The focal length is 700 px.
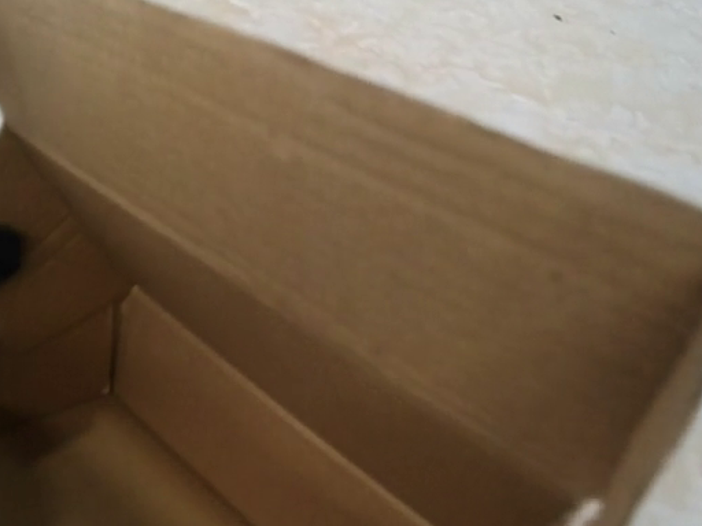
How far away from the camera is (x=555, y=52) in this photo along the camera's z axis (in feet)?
1.37

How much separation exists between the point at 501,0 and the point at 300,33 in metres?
0.14

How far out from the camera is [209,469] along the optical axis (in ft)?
0.80

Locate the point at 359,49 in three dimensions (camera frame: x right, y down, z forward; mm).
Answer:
(6, -127, 409)

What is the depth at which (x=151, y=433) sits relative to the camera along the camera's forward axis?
258 millimetres

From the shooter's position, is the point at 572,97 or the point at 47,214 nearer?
the point at 47,214

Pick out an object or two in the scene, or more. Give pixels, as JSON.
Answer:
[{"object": "box", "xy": [339, 281]}]

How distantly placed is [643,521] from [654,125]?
0.23m

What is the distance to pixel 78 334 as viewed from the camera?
24.5cm

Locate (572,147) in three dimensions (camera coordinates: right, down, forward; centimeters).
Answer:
(11.8, -6.2, 36.3)

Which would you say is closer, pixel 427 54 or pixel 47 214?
pixel 47 214

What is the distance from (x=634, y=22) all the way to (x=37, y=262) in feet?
1.34

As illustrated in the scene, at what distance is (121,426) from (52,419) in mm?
27

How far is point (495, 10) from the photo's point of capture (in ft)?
1.46

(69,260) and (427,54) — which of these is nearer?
(69,260)

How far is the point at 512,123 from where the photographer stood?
0.37 m

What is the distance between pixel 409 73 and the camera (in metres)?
0.40

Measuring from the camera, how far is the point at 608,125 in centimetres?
37.6
